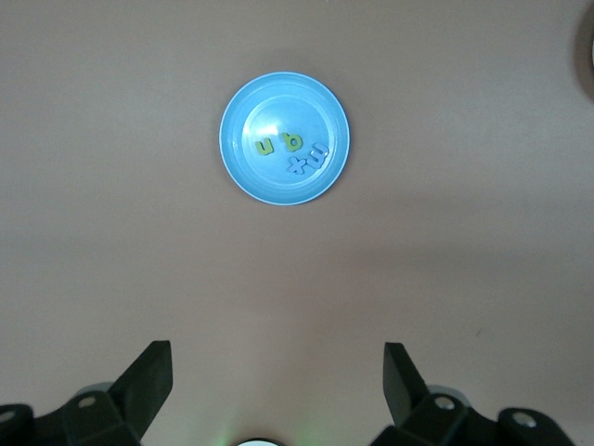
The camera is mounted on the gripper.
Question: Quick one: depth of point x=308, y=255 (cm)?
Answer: Around 61.1 cm

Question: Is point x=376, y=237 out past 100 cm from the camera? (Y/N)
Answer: N

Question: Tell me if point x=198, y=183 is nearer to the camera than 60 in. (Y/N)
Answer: Y

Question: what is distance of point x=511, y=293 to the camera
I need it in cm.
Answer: Around 61.6 cm

